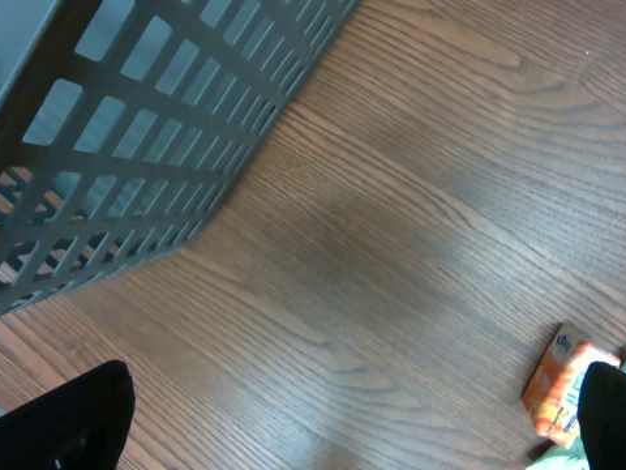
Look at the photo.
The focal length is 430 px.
Tell me how far it is between pixel (423, 432) and pixel (56, 346). I need it in centimeters. Format: JSON
=> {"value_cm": 36.9}
how about pixel (544, 264), is it farther than 70 centimetres from the camera
Format: JSON
=> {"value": false}
How far into the scene is pixel (1, 291), counting from the camera? I need it in centimeters. Format: JSON
=> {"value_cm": 20.0}
how far is pixel (544, 264) from pixel (341, 203) in real life
I need it in centimeters. Format: JSON
=> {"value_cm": 17.5}
